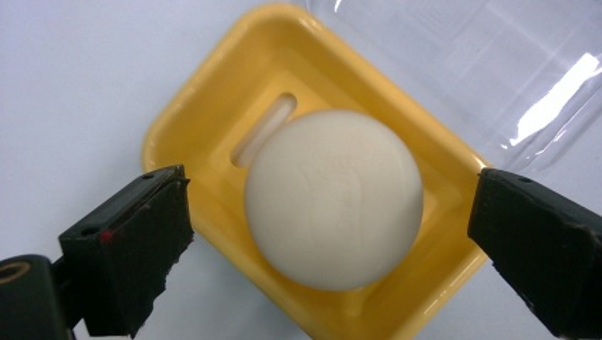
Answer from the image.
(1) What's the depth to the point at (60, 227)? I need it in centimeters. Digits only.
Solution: 16.6
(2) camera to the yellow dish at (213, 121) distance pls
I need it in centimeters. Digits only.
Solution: 13.7
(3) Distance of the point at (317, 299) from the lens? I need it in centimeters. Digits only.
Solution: 12.7
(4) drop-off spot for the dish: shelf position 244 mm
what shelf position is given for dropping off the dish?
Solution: the shelf position given is 244 mm.
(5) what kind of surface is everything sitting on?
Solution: it's a plain, pale grey or whitish surface.
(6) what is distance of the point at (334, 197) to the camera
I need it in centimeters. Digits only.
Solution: 10.2
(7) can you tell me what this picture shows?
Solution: a smooth, round, off-white object sits in a yellow dish between two dark gripper fingers, with a clear plastic item off to the upper right.
